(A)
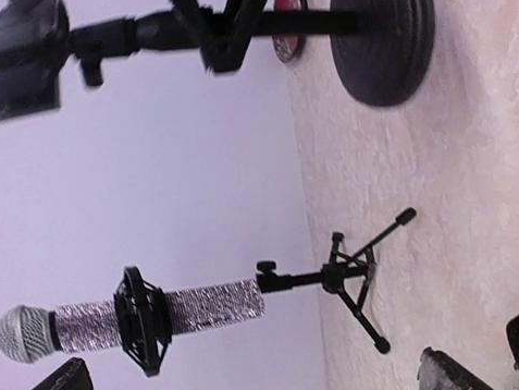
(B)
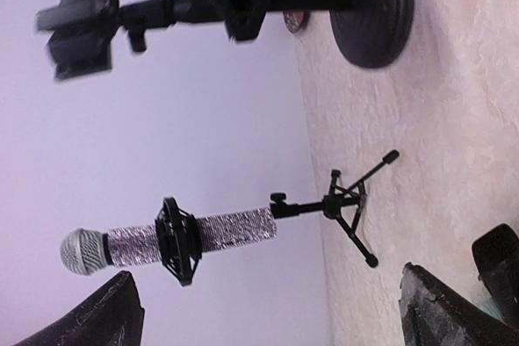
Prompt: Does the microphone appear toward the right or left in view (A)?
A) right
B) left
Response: B)

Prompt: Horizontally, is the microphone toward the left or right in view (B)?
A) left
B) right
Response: A)

